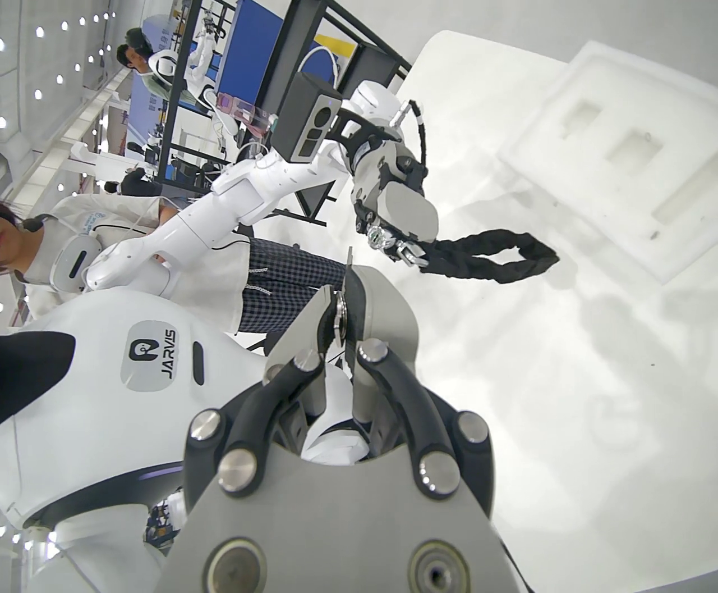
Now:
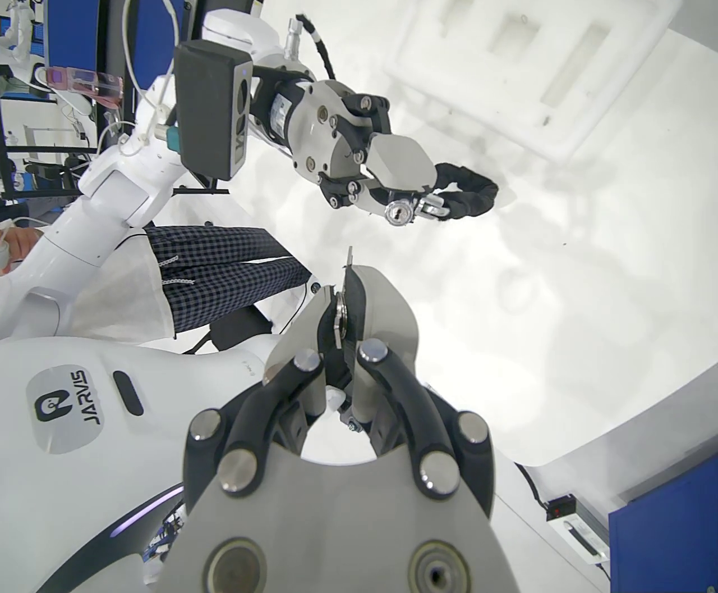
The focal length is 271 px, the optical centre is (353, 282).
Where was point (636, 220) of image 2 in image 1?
out of view
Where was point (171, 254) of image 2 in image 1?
[262, 265]
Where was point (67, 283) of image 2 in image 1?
[183, 259]
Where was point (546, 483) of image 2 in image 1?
out of view
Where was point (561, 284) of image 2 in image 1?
[641, 407]
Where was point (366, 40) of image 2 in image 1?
[487, 128]
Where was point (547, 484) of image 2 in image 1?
out of view
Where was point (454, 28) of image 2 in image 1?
[575, 133]
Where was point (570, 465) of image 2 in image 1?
out of view
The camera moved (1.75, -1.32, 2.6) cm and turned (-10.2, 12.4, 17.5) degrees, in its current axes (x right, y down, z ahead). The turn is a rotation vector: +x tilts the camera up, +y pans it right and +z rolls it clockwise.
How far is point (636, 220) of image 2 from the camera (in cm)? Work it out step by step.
Match in image 1: out of view, so can't triangulate
Depth by eye ≈ 30.9 cm
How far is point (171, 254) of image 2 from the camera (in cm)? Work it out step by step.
Match in image 1: (262, 265)
Lens distortion: small
Without the rotation = (262, 265) rotated by (10.2, -12.4, -17.5) degrees = (180, 254)
Shift in x = 180 − 171 = 9 px, too small to triangulate
Depth by eye ≈ 80.8 cm
